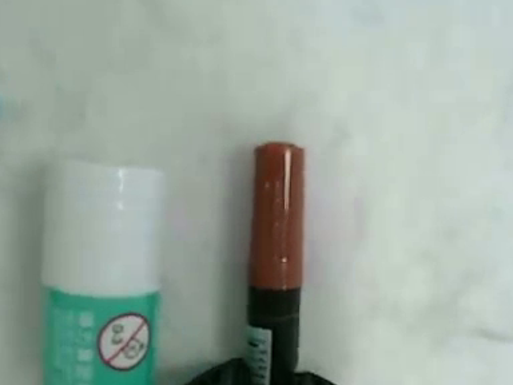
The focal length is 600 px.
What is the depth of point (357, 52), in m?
0.115
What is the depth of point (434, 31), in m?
0.115
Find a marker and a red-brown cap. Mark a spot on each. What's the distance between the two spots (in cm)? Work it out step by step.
Marker: at (279, 182), depth ≈ 11.6 cm
Red-brown cap: at (275, 257), depth ≈ 11.9 cm
Difference across the image ≈ 1.4 cm
Depth difference = 11.9 − 11.6 = 0.3 cm
Total distance = √(difference across the image² + depth difference²) = √(1.4² + 0.3²) = 1.4 cm
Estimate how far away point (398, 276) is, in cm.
12.4
